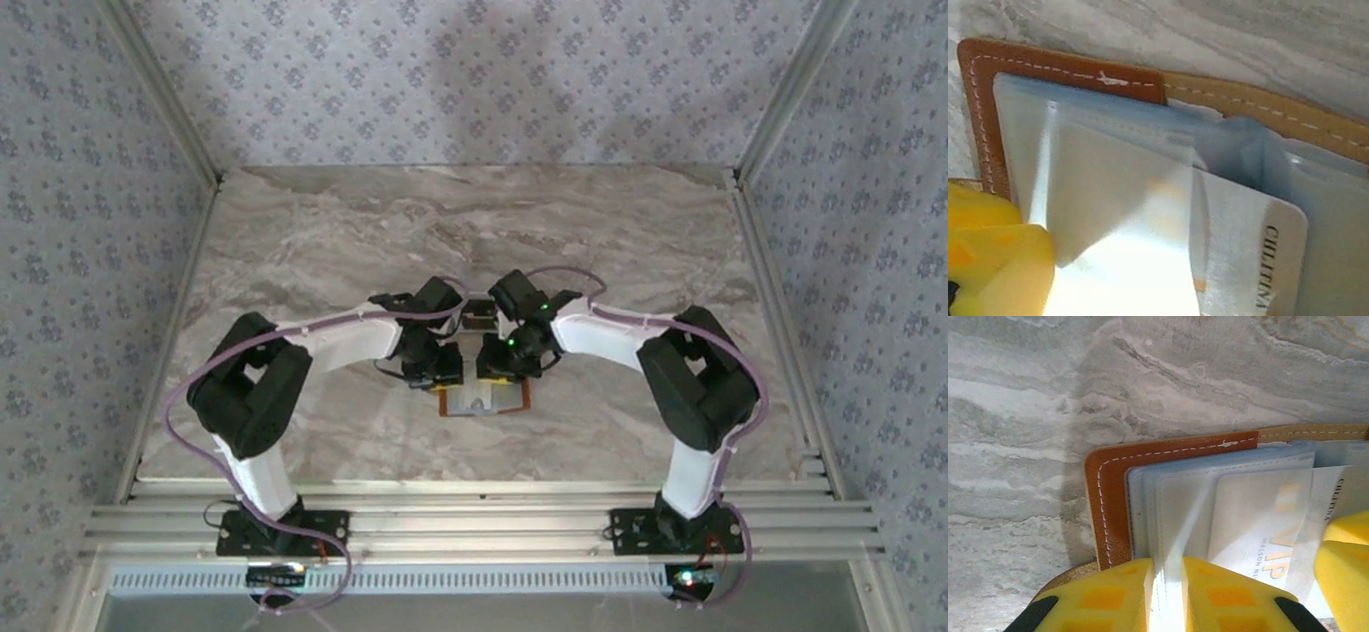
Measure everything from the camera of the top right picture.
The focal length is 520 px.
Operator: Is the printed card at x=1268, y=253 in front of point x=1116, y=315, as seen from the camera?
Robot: Yes.
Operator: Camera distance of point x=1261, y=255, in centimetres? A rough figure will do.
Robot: 9 cm.
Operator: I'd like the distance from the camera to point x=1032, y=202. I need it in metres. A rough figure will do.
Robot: 0.13 m.
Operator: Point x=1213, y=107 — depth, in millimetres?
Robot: 96 mm.
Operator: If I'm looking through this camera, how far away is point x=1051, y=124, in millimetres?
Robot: 112 mm.
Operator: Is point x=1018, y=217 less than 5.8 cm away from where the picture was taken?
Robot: No.
